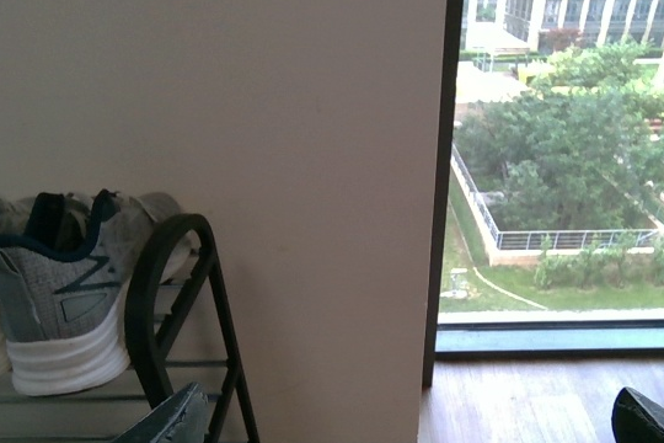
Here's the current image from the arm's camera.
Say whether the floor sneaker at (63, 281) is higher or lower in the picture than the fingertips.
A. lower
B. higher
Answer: B
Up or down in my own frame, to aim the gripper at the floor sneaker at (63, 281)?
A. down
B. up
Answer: A
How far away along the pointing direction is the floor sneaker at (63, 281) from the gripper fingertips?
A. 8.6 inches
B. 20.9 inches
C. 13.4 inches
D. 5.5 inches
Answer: A
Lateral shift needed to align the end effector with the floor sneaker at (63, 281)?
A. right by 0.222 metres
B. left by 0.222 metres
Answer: B
